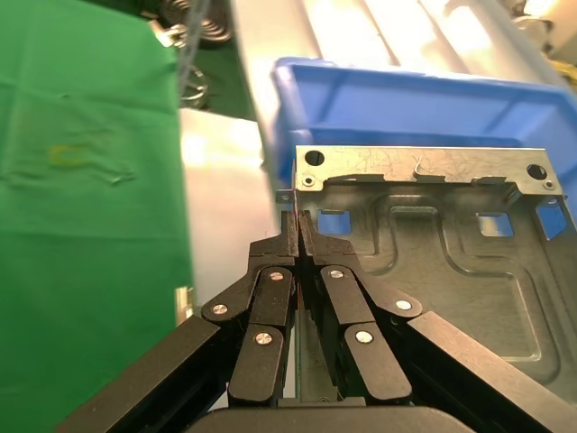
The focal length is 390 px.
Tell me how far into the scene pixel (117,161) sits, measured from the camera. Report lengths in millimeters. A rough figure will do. Approx. 643 millimetres
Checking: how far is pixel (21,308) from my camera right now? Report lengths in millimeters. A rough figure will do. Approx. 463 millimetres
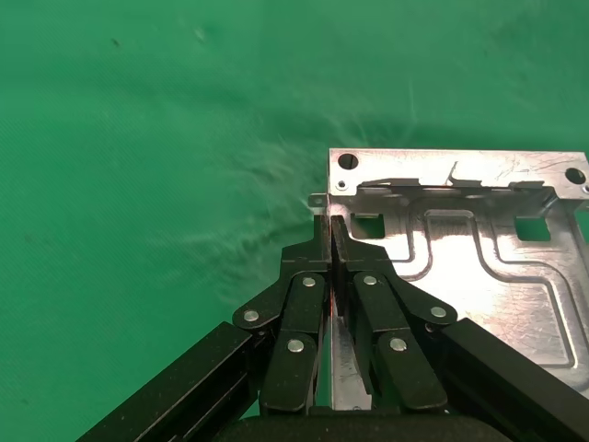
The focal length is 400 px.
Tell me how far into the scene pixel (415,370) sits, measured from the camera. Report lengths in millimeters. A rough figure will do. Approx. 78 millimetres
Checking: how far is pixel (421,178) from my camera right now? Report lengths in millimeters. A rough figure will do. Approx. 155 millimetres
